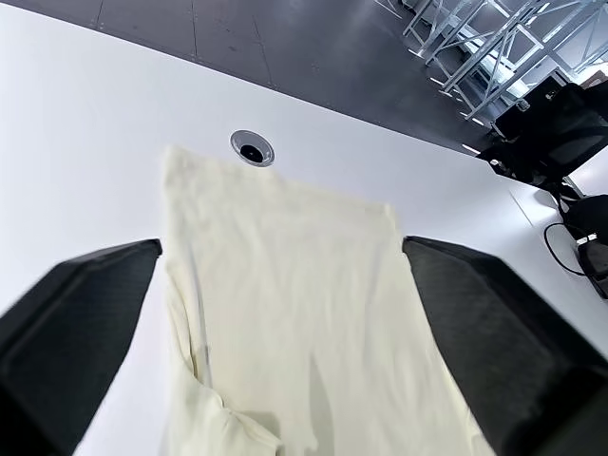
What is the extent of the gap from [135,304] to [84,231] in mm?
186

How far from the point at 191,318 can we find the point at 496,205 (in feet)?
2.31

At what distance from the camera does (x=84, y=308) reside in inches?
2.46

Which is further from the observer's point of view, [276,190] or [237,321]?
[276,190]

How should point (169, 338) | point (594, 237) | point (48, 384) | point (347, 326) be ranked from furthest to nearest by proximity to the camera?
point (594, 237), point (347, 326), point (169, 338), point (48, 384)

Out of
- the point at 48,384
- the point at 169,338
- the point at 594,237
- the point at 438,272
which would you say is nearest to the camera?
the point at 48,384

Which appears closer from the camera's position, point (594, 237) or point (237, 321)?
point (237, 321)

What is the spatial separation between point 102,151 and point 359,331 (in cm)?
30.4

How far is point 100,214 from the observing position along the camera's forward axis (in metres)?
0.24

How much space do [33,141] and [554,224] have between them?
1.06 metres

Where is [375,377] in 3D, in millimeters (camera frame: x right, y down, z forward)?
(71, 134, 285)

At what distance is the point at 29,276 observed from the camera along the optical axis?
0.19 meters

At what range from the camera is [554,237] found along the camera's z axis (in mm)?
734

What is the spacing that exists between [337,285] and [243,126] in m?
0.23

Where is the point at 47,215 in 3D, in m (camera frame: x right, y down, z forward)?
(-0.193, -0.020, 0.216)

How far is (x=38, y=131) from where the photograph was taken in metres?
0.24

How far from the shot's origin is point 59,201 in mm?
225

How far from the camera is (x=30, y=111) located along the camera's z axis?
247 mm

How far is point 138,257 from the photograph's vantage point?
0.282ft

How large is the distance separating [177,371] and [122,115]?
0.834 feet

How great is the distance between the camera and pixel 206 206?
11.40 inches

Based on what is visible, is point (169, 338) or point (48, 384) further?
point (169, 338)

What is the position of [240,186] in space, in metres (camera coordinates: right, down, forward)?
(-0.071, -0.062, 0.323)
